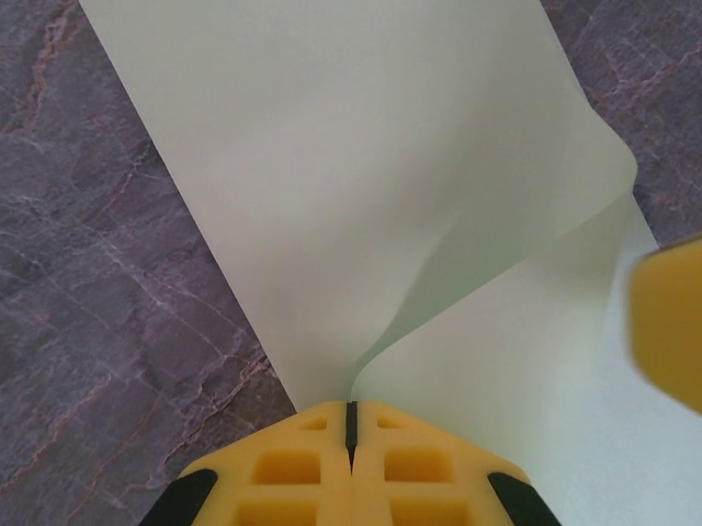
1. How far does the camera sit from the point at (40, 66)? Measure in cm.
about 9.0 centimetres
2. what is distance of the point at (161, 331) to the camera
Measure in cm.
about 9.2 centimetres
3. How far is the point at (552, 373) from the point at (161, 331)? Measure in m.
about 0.089 metres
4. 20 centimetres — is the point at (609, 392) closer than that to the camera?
yes
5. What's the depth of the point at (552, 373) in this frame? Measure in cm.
about 10.1 centimetres
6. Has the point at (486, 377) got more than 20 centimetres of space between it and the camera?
no
